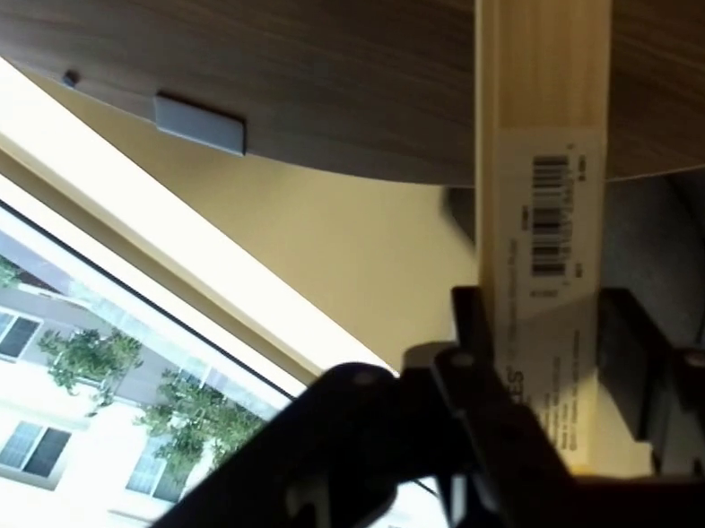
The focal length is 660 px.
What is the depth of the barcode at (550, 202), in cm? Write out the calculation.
Physical size ≈ 2.9 cm
Endpoints: (550, 276), (551, 156)
Size in the image = sqrt((551 - 550)^2 + (276 - 156)^2) = 120 px
Distance from the camera = focal length * physical size / size in the image = 660 * 2.9 / 120 = 15.9 cm
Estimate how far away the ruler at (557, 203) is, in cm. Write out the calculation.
Physical size ≈ 2.9 cm
Endpoints: (478, 209), (603, 201)
Size in the image = sqrt((603 - 478)^2 + (209 - 201)^2) = 125 px
Distance from the camera = focal length * physical size / size in the image = 660 * 2.9 / 125 = 15.3 cm
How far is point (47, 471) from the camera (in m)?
4.239
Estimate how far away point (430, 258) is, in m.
1.052
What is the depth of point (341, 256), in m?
0.927
